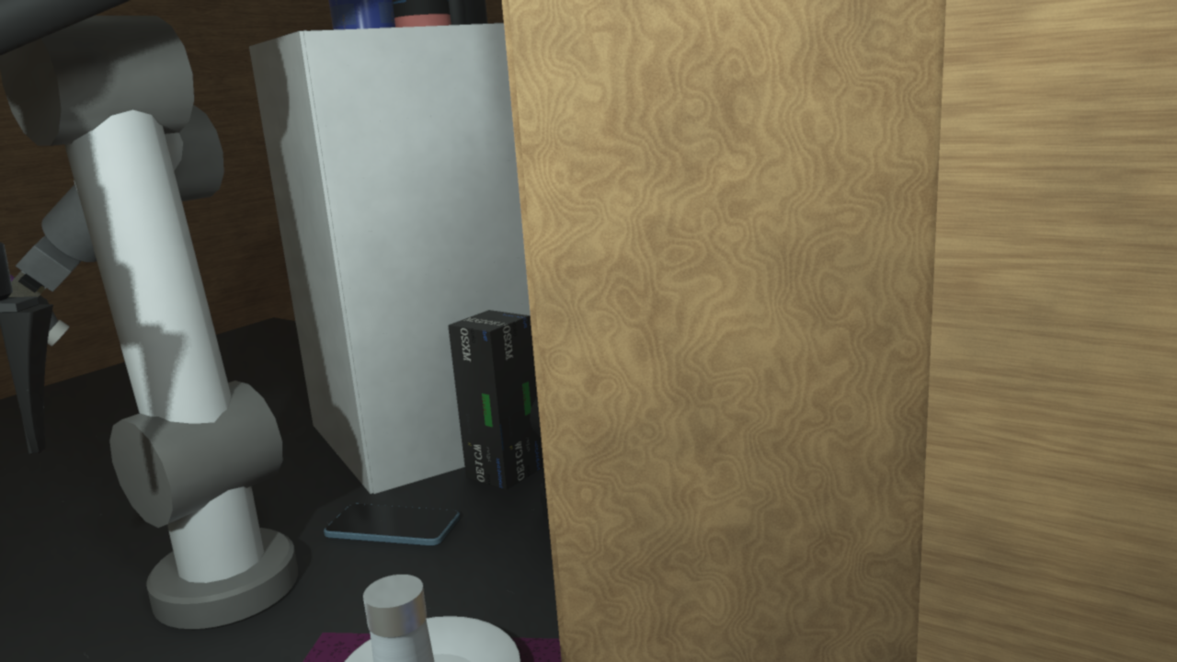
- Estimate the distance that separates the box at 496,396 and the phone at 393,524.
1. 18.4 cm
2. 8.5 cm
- 1
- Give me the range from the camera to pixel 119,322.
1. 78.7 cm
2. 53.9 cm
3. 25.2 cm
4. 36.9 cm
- 1
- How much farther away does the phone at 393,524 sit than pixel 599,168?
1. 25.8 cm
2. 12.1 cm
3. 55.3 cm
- 3
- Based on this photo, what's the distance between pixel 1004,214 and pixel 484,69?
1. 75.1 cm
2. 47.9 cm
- 1
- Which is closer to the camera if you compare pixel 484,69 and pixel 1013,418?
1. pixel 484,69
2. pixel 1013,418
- 2
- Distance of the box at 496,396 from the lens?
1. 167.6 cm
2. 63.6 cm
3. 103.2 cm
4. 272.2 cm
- 3
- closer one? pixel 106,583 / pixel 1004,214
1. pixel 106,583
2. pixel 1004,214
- 2
